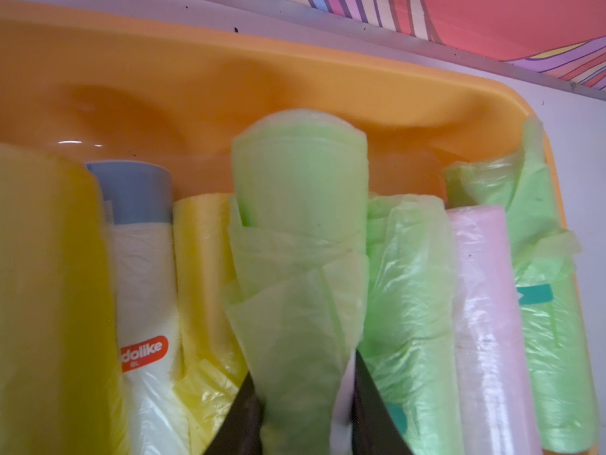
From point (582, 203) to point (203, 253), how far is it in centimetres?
42.4

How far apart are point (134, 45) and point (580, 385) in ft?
0.850

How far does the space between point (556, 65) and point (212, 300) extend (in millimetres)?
481

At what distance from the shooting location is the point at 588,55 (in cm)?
31.5

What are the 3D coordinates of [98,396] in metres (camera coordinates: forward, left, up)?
(0.080, 0.064, -0.050)

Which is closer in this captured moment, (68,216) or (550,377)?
(68,216)

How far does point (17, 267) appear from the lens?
0.226ft

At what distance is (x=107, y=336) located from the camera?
87mm

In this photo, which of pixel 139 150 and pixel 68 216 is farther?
pixel 139 150

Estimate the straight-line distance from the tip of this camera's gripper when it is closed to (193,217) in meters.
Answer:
0.080

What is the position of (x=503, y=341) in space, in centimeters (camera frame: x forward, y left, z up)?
(11.7, -9.1, -4.8)

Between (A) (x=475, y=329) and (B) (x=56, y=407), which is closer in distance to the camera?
(B) (x=56, y=407)

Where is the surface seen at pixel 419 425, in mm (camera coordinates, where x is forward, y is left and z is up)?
(95, -43, -68)

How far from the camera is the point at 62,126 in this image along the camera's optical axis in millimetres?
129

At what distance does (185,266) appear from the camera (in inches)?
4.90

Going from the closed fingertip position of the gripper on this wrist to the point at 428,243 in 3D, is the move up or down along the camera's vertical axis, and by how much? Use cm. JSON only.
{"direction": "up", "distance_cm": 4.3}

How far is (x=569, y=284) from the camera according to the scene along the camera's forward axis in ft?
0.446

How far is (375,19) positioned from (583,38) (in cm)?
25.1

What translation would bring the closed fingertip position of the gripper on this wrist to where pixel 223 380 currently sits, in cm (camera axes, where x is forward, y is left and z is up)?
(1.9, 3.5, -1.6)

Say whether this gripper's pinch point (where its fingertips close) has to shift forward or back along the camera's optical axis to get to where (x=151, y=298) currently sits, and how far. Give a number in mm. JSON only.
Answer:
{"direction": "forward", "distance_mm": 18}

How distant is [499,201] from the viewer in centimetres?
14.1

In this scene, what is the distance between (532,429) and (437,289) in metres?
0.086

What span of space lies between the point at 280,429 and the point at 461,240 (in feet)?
0.337

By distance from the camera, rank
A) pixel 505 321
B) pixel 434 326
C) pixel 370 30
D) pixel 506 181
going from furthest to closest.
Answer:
pixel 370 30, pixel 506 181, pixel 505 321, pixel 434 326

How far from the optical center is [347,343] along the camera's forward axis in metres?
0.071

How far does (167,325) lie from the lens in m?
0.119

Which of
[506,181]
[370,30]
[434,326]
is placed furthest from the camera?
[370,30]
